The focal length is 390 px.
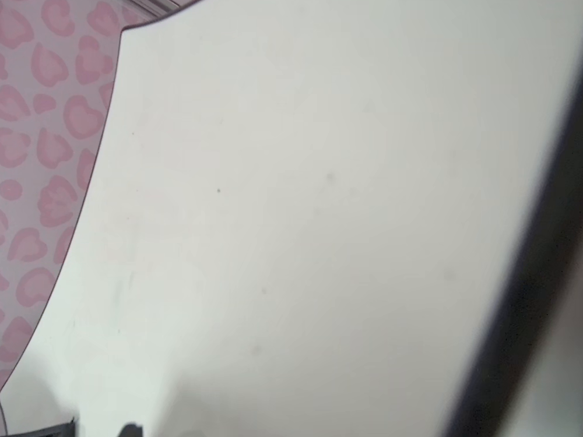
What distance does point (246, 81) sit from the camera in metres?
0.090

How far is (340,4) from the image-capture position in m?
0.065

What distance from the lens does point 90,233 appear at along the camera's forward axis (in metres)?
0.164

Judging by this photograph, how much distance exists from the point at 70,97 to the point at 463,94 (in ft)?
2.350

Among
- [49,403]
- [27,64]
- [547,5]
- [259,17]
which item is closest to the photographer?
[547,5]

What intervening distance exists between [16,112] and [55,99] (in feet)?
0.222

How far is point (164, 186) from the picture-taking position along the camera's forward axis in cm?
12.0

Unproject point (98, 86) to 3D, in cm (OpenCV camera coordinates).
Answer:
(-34.6, -22.4, 64.8)

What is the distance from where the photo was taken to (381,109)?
0.194 feet

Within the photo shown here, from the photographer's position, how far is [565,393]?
0.472ft

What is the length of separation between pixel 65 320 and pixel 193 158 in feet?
0.394

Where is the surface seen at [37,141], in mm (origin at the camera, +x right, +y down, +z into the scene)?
(-429, -124, 586)

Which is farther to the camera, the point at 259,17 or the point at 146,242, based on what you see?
the point at 146,242

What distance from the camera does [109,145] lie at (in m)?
0.166

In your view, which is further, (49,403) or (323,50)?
(49,403)

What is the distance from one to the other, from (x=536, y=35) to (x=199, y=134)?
7.7 cm

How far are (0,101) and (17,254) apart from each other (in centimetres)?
24.3

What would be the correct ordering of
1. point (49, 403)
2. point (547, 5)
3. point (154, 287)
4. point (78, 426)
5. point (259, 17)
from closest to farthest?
point (547, 5)
point (259, 17)
point (154, 287)
point (78, 426)
point (49, 403)

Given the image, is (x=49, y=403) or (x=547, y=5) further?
(x=49, y=403)

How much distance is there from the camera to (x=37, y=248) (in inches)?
23.91

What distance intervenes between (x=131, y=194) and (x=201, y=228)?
0.191 feet

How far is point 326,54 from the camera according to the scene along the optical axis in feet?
0.221

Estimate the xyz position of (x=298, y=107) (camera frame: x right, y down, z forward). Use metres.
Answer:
(0.001, -0.019, 0.073)
